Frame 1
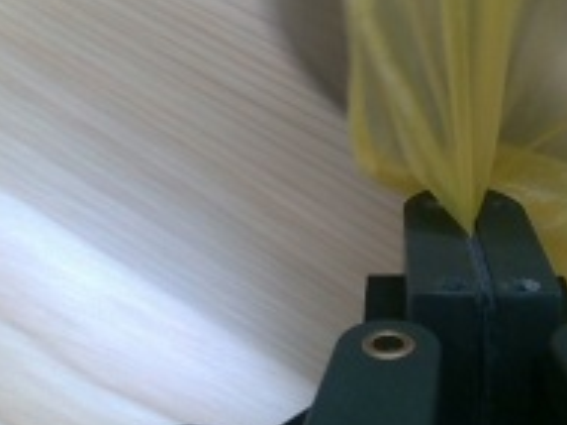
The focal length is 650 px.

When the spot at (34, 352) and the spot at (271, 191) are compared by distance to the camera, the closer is the spot at (34, 352).
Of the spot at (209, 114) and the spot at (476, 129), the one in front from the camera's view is the spot at (476, 129).
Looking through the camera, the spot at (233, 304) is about 123 millimeters away.
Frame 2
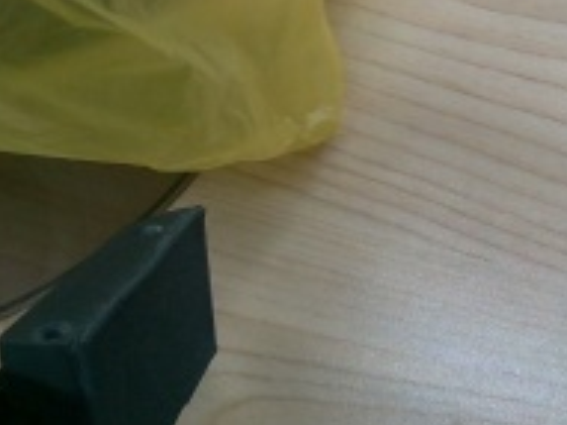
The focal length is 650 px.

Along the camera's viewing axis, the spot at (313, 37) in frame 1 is 165 millimeters out.
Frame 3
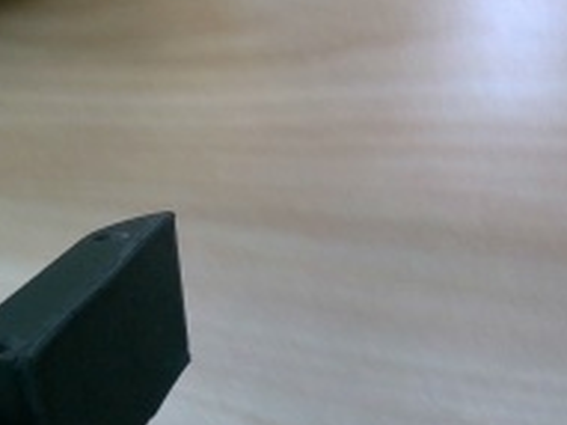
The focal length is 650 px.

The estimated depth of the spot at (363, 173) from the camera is 167 millimeters.
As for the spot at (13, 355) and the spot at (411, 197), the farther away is the spot at (411, 197).
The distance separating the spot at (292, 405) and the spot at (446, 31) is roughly 130 millimeters.
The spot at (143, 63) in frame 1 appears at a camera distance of 156 millimeters.
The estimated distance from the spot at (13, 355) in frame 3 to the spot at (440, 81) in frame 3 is 148 millimeters.
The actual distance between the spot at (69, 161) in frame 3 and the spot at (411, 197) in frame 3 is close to 90 millimeters.
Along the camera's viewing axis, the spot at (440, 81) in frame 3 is 185 millimeters out.
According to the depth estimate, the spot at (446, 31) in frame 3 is 201 millimeters from the camera.
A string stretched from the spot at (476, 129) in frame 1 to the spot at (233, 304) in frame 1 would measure 55 millimeters.
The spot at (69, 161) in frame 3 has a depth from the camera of 182 millimeters.
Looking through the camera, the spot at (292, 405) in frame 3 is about 131 millimeters away.
